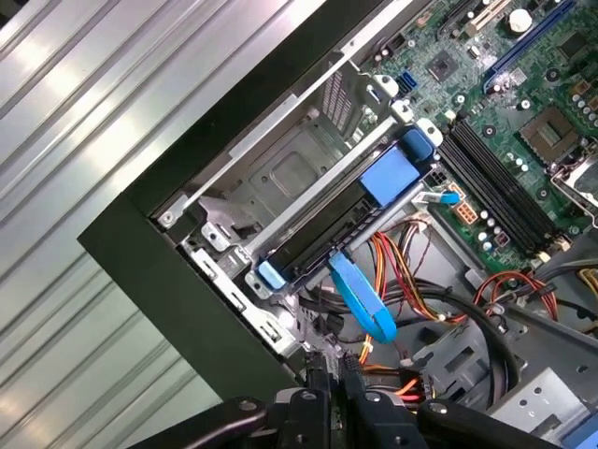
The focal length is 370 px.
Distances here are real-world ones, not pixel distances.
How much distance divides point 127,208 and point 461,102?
0.970 ft

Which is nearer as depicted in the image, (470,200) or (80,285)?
(470,200)

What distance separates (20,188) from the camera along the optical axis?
0.367m

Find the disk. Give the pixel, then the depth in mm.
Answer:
(318, 238), 206 mm

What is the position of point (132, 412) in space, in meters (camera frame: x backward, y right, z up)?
(-0.374, -0.170, -0.187)

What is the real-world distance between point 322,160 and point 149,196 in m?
0.202

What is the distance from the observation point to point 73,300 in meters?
0.372

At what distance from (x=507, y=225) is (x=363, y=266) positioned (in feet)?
0.447

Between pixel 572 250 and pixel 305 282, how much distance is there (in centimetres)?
29.0

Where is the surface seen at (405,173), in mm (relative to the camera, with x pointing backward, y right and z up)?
(-199, 57, 30)

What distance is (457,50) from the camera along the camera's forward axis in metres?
0.334

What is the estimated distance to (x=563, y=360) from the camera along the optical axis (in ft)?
0.779

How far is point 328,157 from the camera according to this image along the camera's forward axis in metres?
0.356

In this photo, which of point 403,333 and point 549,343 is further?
point 403,333

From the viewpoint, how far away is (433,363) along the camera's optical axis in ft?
0.998

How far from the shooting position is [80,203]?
36.8 centimetres

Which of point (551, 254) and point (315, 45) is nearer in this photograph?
point (315, 45)

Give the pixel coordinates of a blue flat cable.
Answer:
(359, 299)

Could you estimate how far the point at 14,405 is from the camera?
37.7 cm
